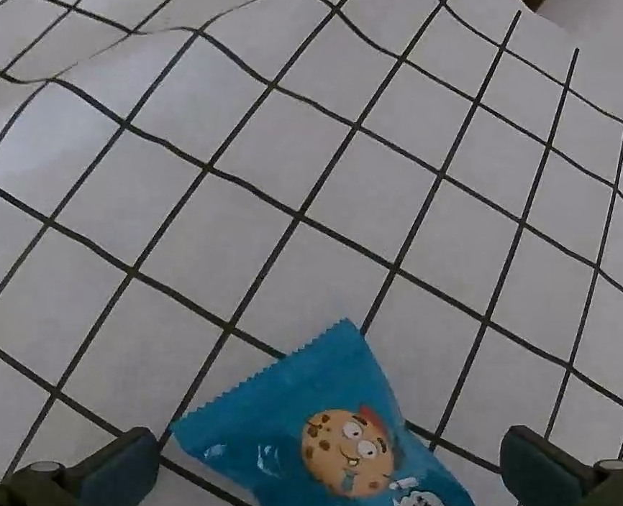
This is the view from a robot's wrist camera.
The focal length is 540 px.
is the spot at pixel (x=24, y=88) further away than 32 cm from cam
no
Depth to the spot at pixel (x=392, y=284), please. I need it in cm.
Roughly 18.3 cm.
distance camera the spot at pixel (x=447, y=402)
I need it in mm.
Estimated at 169 mm.
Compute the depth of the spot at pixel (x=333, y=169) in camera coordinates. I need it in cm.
19.7 cm.
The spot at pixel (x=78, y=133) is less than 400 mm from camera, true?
yes
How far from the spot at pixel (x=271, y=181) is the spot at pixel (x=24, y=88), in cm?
roughly 10.8 cm
